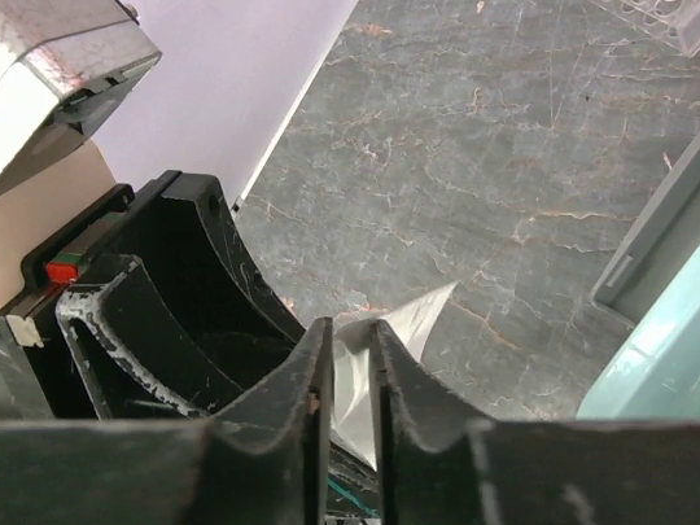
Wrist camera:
[request] i need the depth for the surface at [287, 215]
[reply] 20.7 inches from the camera.
[request] What distance separates the surface at [272, 302] from the surface at [21, 65]?
[reply] I get 4.2 inches.
[request] Estimate how far from the lens the surface at [64, 43] is.
[reply] Approximately 3.8 inches.
[request] Tell me how far into the scene the surface at [454, 332] sits, measured from the camera.
[reply] 14.7 inches from the camera.
[request] what is distance of the surface at [21, 65] to the camera
[reply] That's 3.7 inches.
[request] How far does the surface at [186, 75] lie from the point of view of this shot?
[reply] Estimated at 21.5 inches.
[request] Can you tell how far the surface at [272, 302] is from the camera?
[reply] Roughly 7.2 inches.
